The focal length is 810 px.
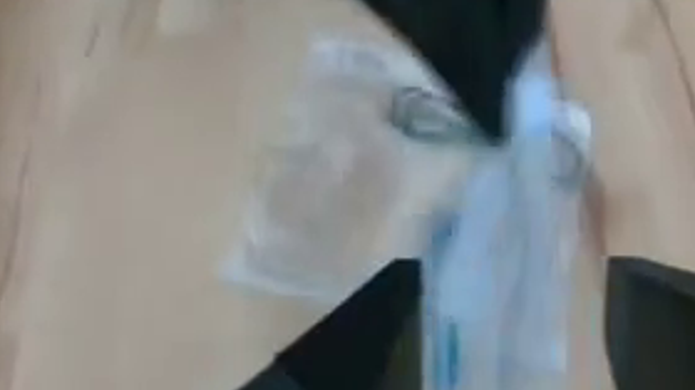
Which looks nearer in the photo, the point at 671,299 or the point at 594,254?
the point at 671,299

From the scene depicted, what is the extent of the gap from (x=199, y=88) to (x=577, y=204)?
20.4 cm

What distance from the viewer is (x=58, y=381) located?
1.120ft

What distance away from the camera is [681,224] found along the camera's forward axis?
1.352 ft

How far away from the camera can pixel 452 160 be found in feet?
1.367

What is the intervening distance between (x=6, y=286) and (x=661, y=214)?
1.039 ft

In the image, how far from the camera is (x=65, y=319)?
1.162 feet

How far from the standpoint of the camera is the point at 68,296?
35.9cm

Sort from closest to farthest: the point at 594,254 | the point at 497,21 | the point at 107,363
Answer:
the point at 497,21, the point at 107,363, the point at 594,254

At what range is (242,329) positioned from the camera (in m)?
0.360

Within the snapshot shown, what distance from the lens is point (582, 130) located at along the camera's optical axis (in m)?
0.436

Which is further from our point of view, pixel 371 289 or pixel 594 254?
pixel 594 254

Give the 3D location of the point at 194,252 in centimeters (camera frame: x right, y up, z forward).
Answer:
(-6.8, -2.5, 37.5)

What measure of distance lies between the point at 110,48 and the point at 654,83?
0.307 metres

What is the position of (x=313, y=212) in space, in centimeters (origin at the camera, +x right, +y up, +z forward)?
(-1.5, -0.8, 39.2)

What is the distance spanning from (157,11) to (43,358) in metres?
0.194

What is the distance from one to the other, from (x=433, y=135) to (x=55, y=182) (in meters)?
0.184

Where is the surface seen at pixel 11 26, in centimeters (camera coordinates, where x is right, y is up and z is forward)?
(-17.1, 8.7, 42.7)

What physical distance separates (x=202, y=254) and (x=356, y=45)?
14.9 cm

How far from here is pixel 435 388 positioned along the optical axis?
35.5cm

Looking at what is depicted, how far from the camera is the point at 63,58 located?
16.54 inches

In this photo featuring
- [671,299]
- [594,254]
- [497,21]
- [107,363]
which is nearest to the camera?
[671,299]
